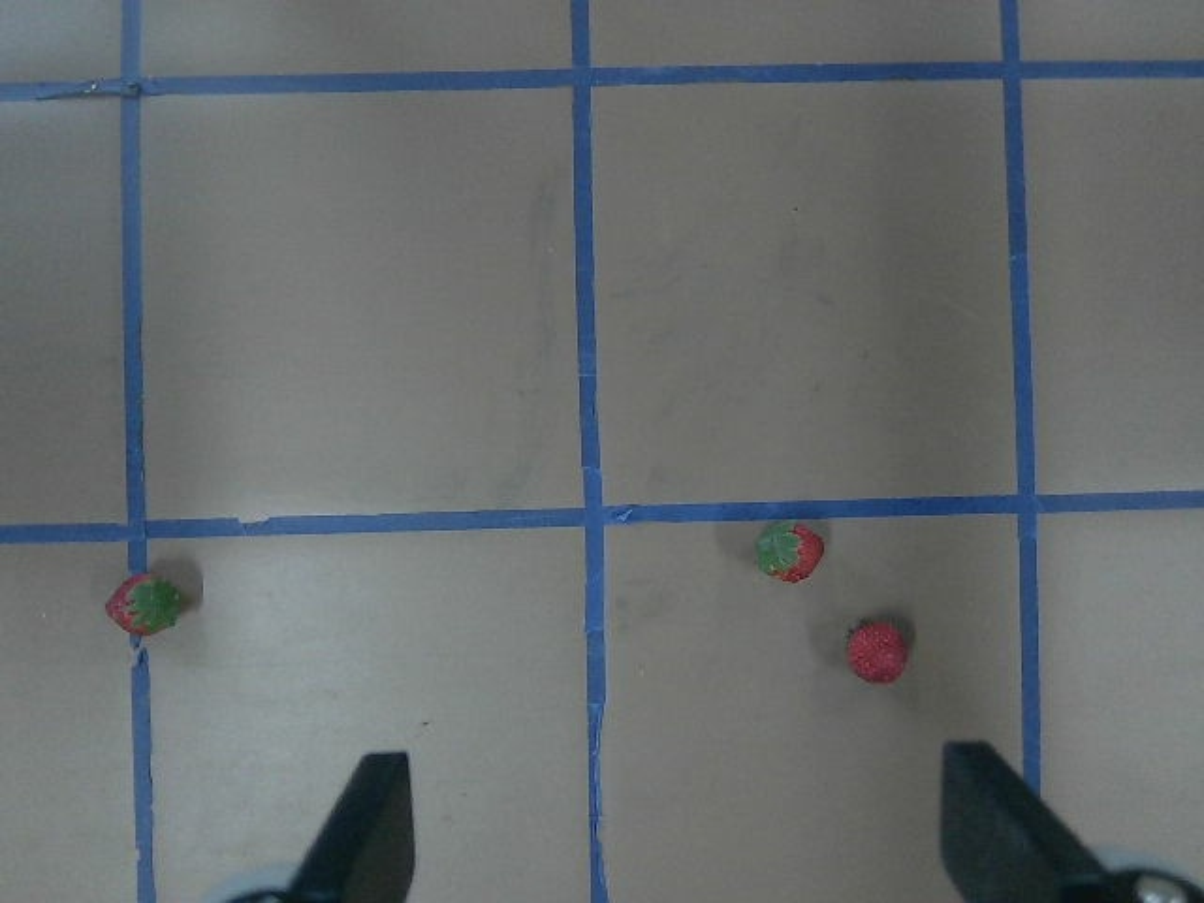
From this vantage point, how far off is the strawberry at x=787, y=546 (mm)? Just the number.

440

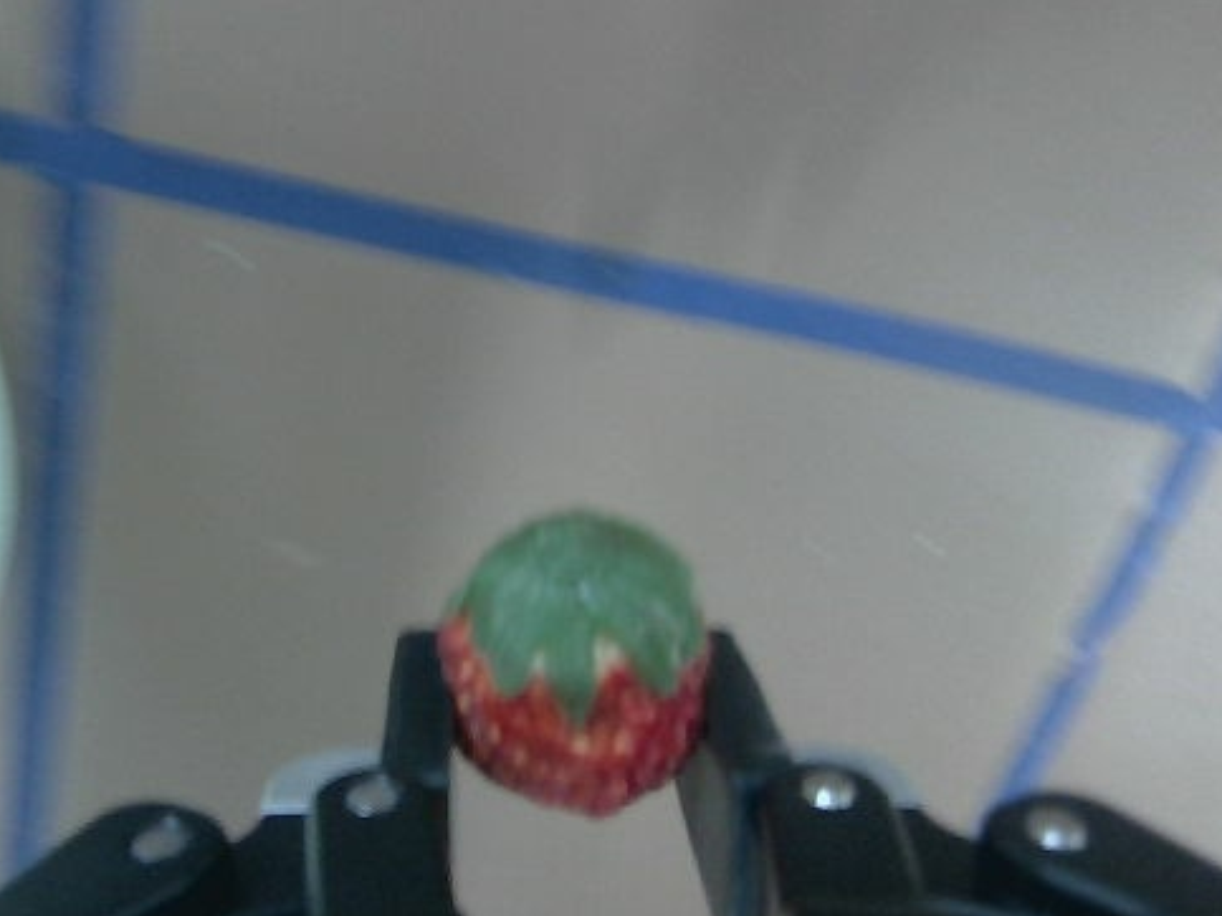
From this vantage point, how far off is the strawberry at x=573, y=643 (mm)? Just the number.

131

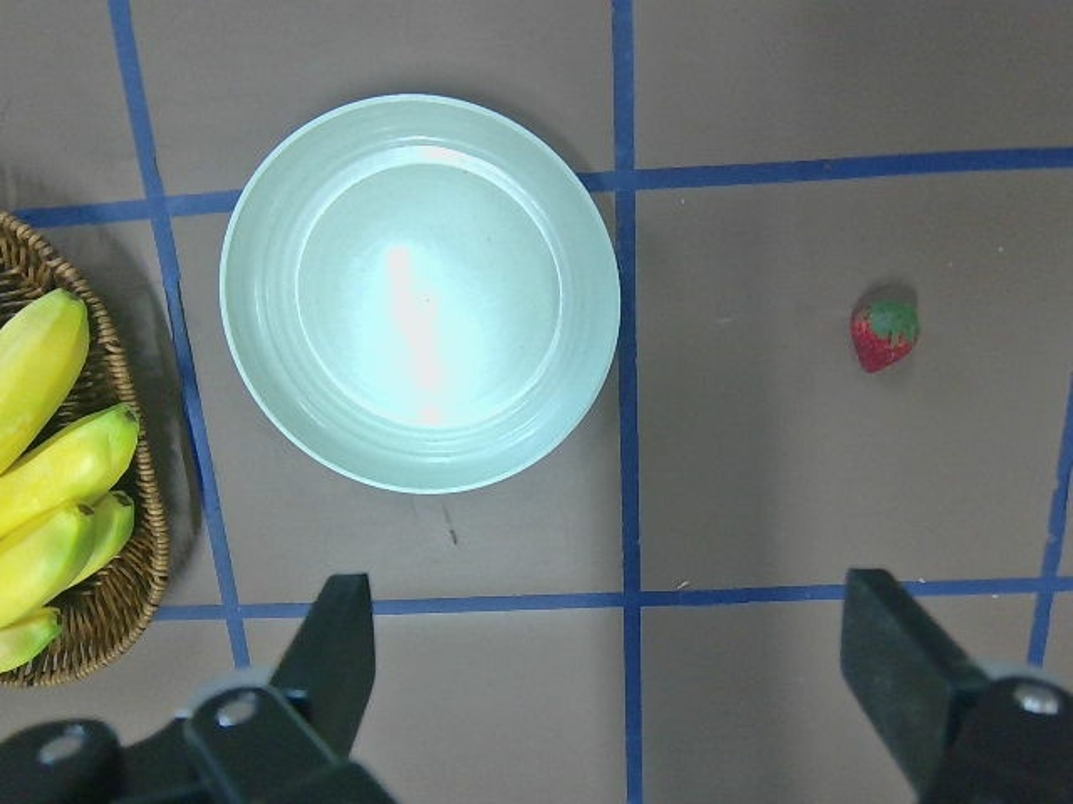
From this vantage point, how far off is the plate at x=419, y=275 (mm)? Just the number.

396

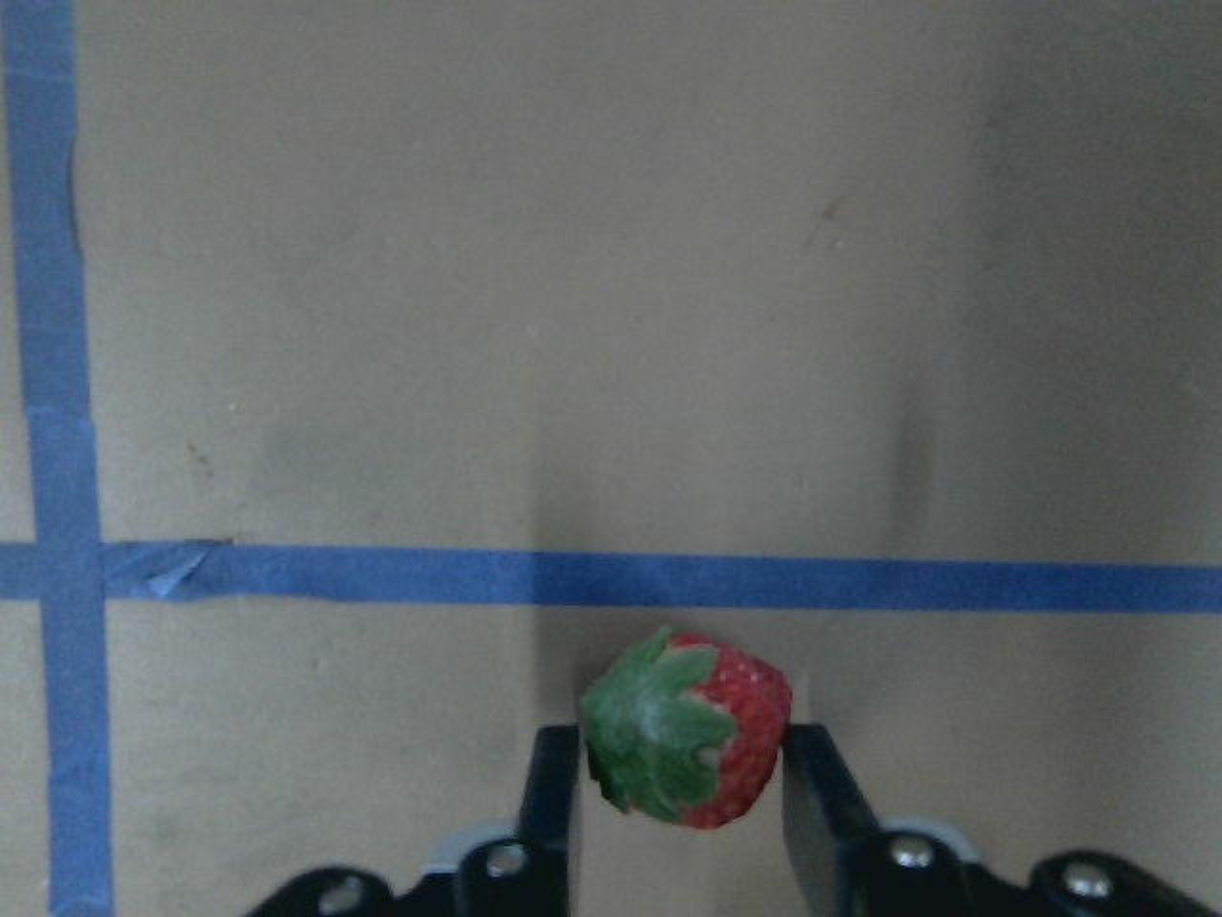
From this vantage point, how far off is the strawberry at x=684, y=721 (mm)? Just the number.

134

